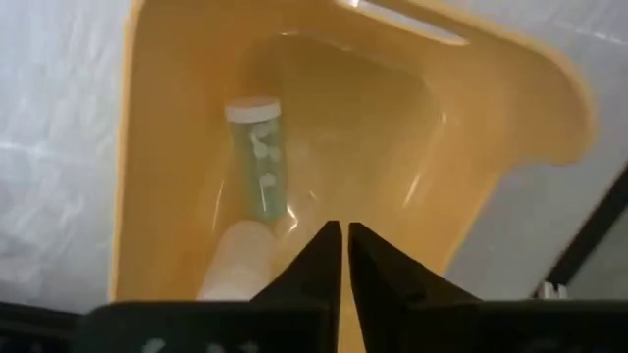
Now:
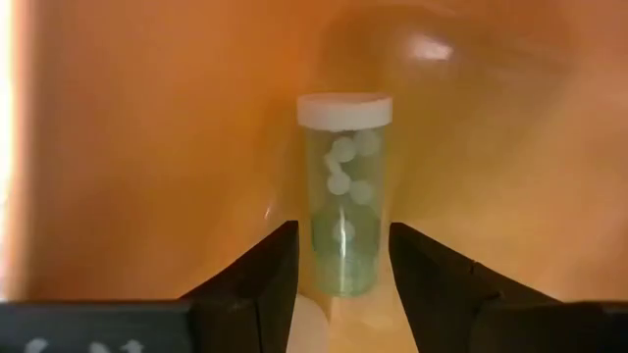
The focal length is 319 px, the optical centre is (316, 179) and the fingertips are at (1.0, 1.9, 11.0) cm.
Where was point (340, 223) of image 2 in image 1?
[265, 175]
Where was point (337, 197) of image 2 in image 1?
[260, 159]
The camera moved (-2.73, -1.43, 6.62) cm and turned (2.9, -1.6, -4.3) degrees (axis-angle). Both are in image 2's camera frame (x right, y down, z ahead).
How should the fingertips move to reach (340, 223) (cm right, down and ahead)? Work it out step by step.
Match in image 1: (265, 175)
Lens distortion: small
Corrected for the turn = (265, 175) rotated by (-2.9, 1.6, 4.3) degrees = (274, 188)
Shift in x = 274 - 340 = -66 px
Pixels from centre = 274 - 316 = -42 px
Depth = (focal length * move right - pixels from centre * move ahead) / shift = (319 * (-2.73) - (-42) * 6.62) / (-66) = (-870.87 - (-278.04)) / (-66) = -592.83 / (-66) = 9.0 cm
Right of the camera = (x - centre x) * depth / focal length = (340 - 316) * 9.0 / 319 = 0.7 cm
Down from the camera = (y - centre y) * depth / focal length = (223 - 179) * 9.0 / 319 = 1.2 cm
From the fingertips = (right, down, depth) - fingertips = (0.7, 1.2, 9.0) - (1.0, 1.9, 11.0) = (-0.3, -0.7, -2.0) cm
Between the fingers? maybe
